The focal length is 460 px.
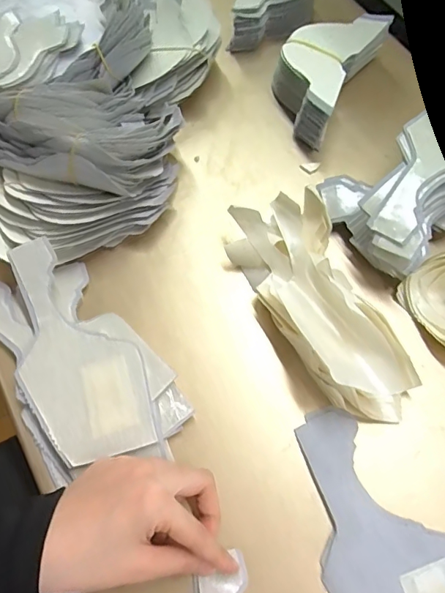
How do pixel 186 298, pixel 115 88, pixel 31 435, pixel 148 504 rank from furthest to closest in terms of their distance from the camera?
pixel 115 88
pixel 186 298
pixel 31 435
pixel 148 504

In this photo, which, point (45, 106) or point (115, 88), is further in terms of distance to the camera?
point (115, 88)

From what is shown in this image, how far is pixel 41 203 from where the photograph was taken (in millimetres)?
385

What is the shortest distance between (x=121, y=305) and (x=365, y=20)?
0.368 m

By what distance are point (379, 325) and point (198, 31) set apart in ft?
1.076

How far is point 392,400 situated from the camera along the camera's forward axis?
357mm

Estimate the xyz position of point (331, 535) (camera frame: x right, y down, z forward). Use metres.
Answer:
(0.075, 0.165, 0.322)

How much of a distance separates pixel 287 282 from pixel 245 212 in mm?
68

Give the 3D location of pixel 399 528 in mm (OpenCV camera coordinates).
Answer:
(122, 160, 320)

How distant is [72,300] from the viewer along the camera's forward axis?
0.390 metres

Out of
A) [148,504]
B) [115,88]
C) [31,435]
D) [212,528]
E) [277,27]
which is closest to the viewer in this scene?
[148,504]

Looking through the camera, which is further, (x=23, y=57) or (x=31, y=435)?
(x=23, y=57)

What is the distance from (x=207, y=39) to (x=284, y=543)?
445 millimetres

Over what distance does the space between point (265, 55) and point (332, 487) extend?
446 mm

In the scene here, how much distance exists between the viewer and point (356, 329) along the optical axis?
1.170 ft

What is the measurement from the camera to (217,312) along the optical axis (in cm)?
39.8

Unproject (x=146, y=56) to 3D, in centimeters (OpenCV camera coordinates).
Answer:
(-7.4, -23.5, 45.6)

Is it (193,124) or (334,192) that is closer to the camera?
(334,192)

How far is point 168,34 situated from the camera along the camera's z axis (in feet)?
1.544

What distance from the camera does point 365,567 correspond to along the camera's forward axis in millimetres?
308

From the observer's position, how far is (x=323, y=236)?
15.87 inches

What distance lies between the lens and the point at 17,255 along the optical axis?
37.4 cm

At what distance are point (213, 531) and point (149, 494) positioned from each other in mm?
67
